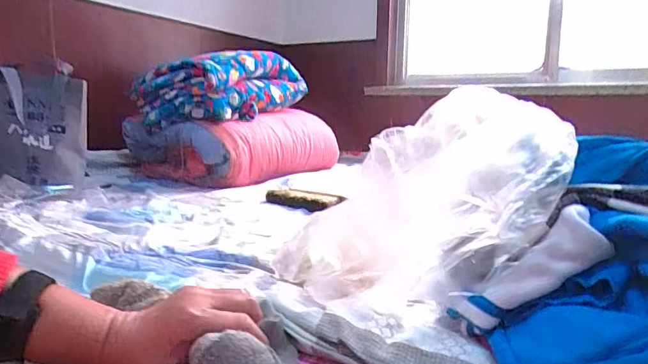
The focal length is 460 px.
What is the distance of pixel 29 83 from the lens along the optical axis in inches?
38.71

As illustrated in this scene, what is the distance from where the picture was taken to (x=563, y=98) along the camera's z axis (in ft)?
6.136

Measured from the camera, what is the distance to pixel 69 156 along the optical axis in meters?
1.043

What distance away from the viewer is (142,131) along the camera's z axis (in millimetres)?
1553

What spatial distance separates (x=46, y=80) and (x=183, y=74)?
436mm

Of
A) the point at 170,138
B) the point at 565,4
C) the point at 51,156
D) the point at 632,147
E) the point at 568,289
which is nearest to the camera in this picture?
the point at 568,289

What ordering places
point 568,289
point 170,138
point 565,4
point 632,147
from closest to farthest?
point 568,289 < point 632,147 < point 170,138 < point 565,4

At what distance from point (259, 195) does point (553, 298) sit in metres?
0.894

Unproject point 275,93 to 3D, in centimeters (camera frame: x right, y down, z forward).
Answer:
(-17.7, -32.0, 167.2)

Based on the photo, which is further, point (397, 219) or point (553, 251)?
point (397, 219)

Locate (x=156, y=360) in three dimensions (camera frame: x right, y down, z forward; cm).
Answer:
(-12.3, 13.2, 34.0)

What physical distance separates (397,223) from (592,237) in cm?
16.3

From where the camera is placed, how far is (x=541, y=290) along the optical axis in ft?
1.104

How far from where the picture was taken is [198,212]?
3.285 ft

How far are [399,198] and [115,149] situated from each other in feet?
4.869

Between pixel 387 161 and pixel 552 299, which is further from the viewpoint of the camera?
pixel 387 161

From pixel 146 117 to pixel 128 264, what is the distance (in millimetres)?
1090

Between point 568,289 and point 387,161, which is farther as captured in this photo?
point 387,161

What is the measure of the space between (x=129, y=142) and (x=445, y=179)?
145.5 cm

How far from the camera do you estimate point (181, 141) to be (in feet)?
4.745

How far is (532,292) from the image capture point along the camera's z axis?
339 mm

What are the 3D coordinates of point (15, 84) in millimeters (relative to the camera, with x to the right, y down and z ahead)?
(-627, -198, 939)

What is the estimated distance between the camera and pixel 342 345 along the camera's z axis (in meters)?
0.372
